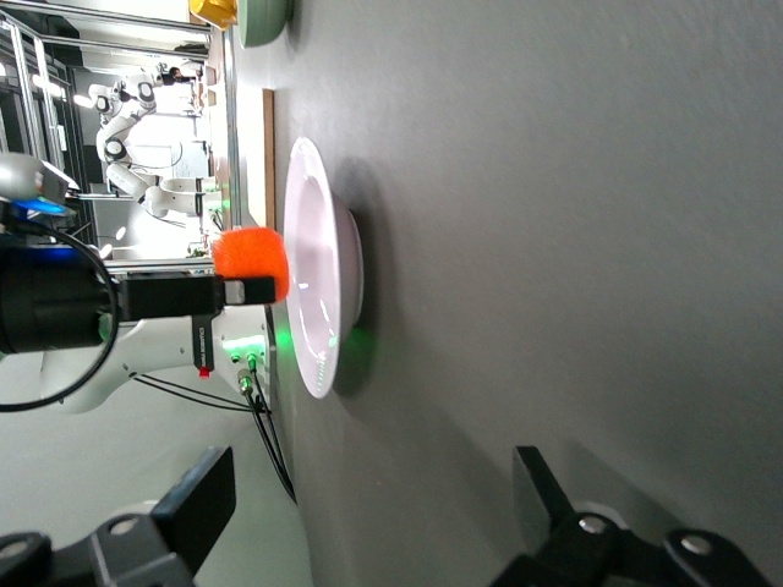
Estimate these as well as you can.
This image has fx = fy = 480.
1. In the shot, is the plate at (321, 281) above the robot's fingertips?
yes
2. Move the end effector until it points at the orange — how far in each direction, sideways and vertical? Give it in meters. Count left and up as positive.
0.097, 0.061
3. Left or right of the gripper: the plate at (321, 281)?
left
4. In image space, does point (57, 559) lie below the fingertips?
yes
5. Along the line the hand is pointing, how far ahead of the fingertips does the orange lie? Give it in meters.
0.209
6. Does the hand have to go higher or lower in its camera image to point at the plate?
up
